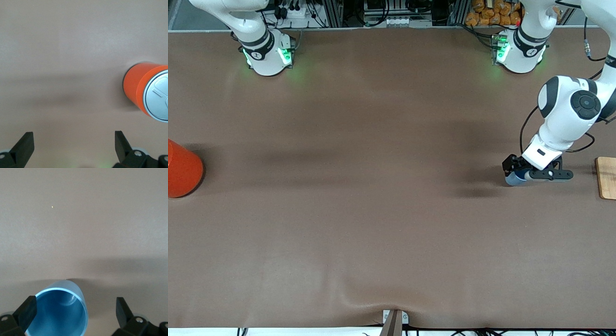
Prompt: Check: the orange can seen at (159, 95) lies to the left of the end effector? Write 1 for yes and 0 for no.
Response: 0

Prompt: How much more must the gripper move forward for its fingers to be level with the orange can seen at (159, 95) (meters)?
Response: 0.239 meters.

